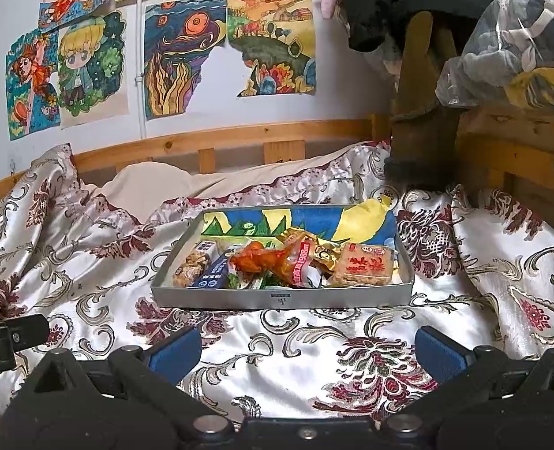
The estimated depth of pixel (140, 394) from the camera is 6 cm.
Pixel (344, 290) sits 40 cm from the camera.
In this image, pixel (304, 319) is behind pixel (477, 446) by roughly 35 cm.
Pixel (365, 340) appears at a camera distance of 33 cm.
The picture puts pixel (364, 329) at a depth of 35 cm.
